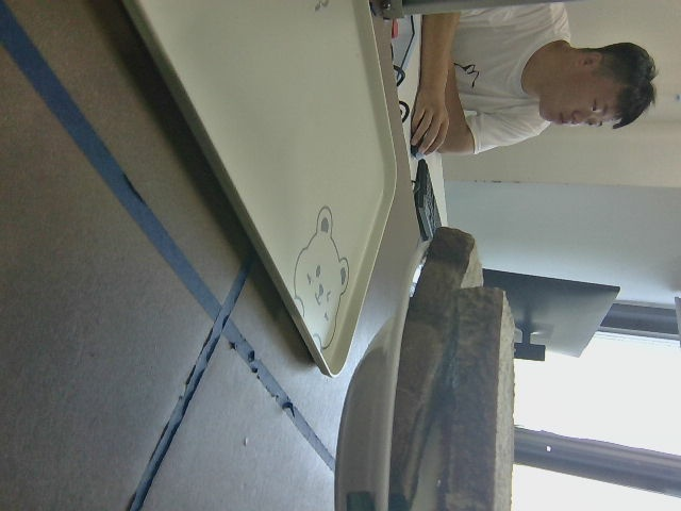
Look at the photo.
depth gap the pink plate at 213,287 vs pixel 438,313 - Not found.
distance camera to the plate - 143 millimeters.
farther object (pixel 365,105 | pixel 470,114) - Pixel 470,114.
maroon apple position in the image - Maroon apple not visible.
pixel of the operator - 575,86
